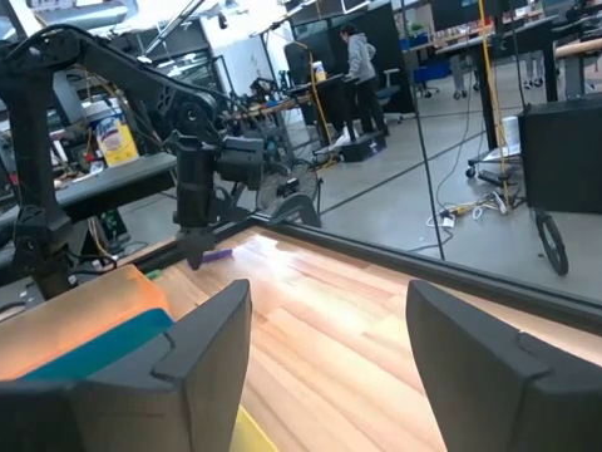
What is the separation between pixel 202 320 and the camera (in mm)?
79

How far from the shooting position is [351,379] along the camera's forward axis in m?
0.349

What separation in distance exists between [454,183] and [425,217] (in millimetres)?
488

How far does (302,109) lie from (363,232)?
8.620ft

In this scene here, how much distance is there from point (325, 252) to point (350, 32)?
4.008 metres

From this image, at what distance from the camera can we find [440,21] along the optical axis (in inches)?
150.39

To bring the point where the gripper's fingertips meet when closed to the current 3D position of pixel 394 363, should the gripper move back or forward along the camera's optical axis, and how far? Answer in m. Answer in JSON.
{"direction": "forward", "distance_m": 0.245}

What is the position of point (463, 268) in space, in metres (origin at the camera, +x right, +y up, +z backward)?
(0.177, -0.046, -0.445)

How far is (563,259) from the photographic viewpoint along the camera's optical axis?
1.642 metres

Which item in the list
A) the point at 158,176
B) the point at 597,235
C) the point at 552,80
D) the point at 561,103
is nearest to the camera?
the point at 158,176

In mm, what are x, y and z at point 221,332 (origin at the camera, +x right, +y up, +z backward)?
(-15, -20, -75)

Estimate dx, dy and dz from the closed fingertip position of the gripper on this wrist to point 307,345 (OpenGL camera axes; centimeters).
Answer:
(-0.2, -10.3, -30.2)

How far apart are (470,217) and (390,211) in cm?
63.5

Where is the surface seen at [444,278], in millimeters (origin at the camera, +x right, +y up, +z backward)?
(157, -57, -447)

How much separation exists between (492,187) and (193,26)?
158.83 inches

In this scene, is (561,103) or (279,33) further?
(279,33)

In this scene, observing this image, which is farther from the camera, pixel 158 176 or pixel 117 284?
pixel 158 176

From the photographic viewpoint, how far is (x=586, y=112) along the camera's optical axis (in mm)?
1870

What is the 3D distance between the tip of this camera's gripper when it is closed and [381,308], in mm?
343

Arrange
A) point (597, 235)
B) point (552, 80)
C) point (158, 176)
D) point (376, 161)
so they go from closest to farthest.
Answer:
point (158, 176) < point (597, 235) < point (552, 80) < point (376, 161)

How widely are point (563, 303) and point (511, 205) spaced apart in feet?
7.333

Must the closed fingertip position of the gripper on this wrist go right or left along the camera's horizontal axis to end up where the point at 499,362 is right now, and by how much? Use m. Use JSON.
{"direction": "right", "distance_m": 0.024}

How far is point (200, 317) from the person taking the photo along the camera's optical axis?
0.262 ft

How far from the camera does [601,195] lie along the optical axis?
6.341 ft

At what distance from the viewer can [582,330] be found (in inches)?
12.97

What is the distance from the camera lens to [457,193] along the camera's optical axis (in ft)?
8.992

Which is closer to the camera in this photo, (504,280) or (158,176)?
(504,280)
